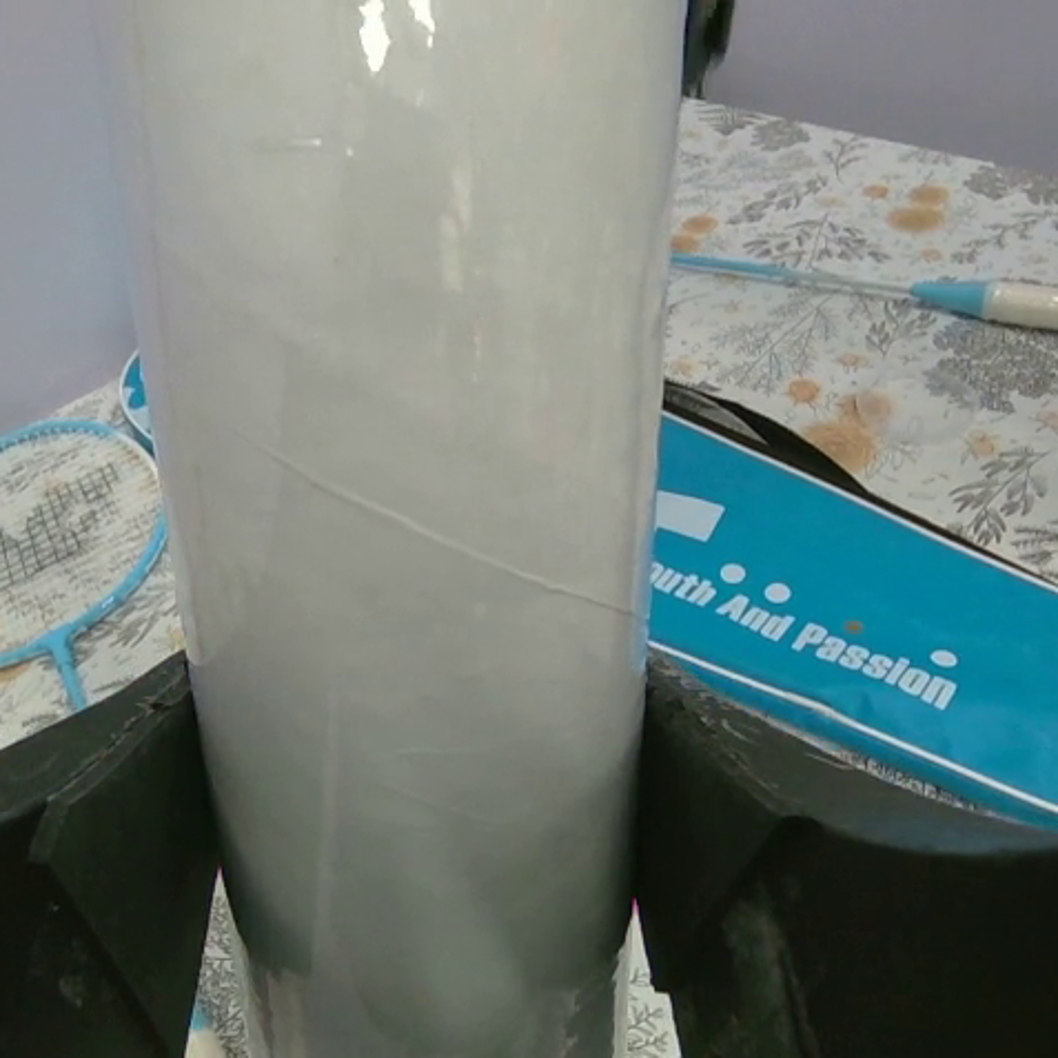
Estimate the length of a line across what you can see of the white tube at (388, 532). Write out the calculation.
Real span: about 5.1 cm
Endpoints: (174, 532), (646, 532)
Span in the image = 646 - 174 = 472 px
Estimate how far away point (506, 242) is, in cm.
7.4
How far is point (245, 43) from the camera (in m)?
0.07
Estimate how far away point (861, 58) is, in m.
0.80
